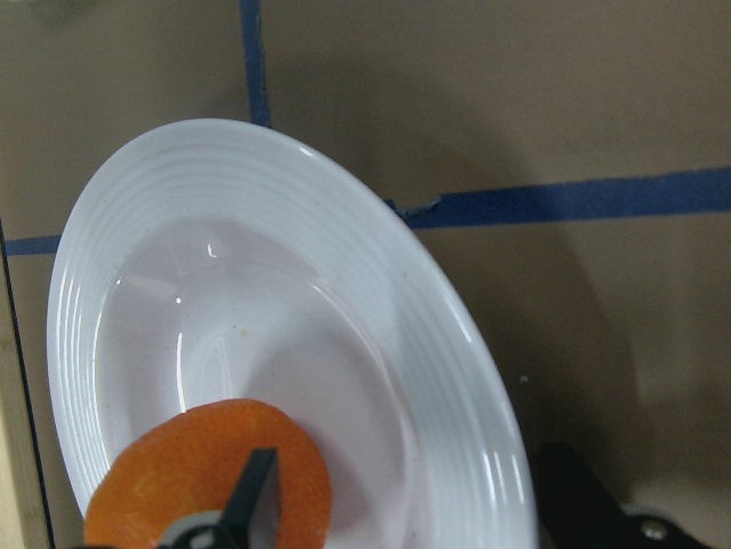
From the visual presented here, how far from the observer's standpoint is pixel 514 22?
138 mm

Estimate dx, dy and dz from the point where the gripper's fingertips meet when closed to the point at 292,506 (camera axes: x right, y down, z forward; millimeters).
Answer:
(-35, 13, 2)

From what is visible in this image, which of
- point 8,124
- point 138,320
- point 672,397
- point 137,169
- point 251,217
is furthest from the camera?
point 8,124

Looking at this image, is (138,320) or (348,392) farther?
(138,320)

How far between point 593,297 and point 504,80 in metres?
0.062

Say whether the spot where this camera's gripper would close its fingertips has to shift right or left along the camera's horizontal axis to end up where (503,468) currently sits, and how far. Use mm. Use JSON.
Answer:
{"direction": "right", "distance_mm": 21}

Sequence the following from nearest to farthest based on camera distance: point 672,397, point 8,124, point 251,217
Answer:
point 672,397 < point 251,217 < point 8,124

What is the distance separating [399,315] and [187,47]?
147 millimetres

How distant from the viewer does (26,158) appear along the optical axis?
30.2cm

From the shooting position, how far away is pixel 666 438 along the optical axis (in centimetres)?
13.3

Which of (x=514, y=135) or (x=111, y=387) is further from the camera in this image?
(x=111, y=387)

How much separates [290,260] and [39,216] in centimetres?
21.6

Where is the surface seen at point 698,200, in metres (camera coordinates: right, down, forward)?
(0.076, -0.017, 0.122)

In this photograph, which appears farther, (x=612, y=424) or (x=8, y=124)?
(x=8, y=124)

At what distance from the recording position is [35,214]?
306 mm

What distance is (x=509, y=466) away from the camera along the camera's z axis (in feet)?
0.415

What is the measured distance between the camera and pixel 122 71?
0.237m

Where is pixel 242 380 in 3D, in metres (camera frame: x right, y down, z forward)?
(-0.050, 0.042, 0.211)

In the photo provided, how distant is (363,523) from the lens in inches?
7.28

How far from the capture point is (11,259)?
1.096 feet

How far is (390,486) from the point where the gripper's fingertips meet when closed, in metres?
0.018

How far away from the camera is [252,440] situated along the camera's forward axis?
0.537 feet

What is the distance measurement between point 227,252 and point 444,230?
0.078 m

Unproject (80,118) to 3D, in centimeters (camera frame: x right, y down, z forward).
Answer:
(-14.3, -7.7, 26.3)

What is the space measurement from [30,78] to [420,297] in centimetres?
27.3

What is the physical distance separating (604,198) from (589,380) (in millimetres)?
48

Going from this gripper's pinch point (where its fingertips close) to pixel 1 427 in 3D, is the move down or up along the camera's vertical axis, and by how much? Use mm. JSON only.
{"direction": "down", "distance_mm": 45}
